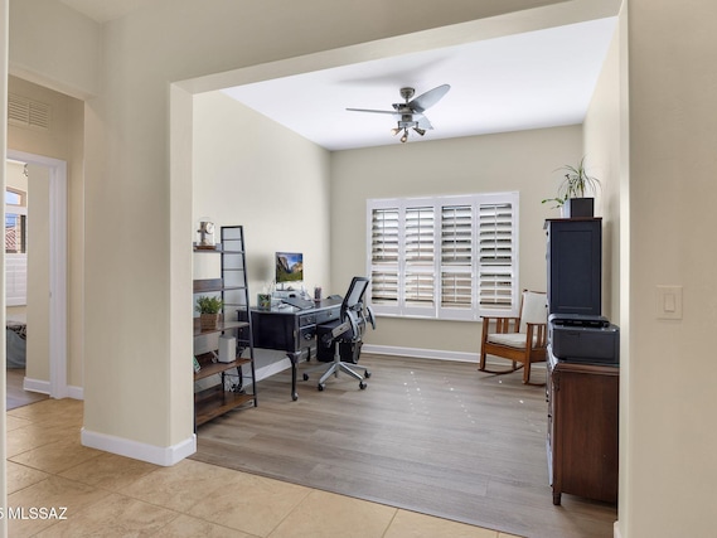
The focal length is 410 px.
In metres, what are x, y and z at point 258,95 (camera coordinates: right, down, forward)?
(-0.96, -1.68, 3.94)

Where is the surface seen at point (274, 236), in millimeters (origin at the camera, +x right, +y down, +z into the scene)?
(-978, -379, 4727)

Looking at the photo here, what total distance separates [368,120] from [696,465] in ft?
13.3

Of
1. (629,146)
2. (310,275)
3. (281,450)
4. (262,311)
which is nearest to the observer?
(629,146)

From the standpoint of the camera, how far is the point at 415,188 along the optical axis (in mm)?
5485

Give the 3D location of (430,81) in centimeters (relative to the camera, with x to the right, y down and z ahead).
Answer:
(64, -167, 363)

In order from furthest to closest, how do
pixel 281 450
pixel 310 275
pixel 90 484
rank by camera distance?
1. pixel 310 275
2. pixel 281 450
3. pixel 90 484

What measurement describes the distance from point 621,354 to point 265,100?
3724mm

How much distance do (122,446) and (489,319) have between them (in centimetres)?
392

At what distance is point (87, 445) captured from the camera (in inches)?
112

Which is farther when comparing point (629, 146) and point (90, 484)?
point (90, 484)

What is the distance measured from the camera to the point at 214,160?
12.7ft

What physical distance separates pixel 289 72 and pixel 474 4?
1.12 metres

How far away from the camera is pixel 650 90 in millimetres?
1615

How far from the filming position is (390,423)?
3.26m

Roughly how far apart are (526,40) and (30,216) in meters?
4.72

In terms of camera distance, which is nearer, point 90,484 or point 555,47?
point 90,484

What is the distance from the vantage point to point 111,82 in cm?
274

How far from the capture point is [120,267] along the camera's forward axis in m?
2.71

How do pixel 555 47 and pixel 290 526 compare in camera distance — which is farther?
pixel 555 47

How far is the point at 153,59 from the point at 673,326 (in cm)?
317

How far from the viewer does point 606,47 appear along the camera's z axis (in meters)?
3.01

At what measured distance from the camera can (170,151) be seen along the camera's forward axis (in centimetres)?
259
